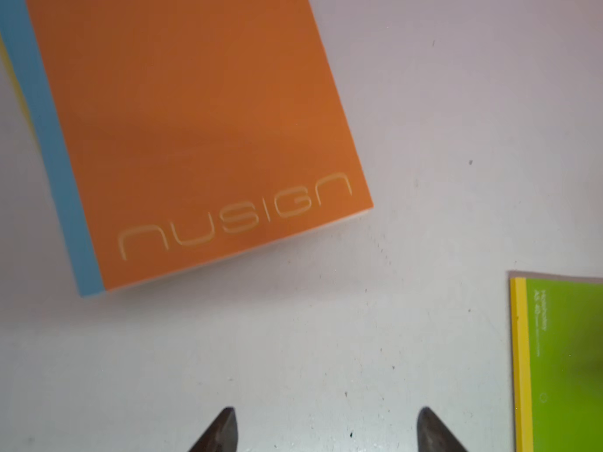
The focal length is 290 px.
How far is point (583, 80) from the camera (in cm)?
26.9
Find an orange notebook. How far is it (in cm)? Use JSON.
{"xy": [197, 136], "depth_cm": 15.7}
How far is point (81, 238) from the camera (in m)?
0.134
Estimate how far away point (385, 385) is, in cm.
19.1
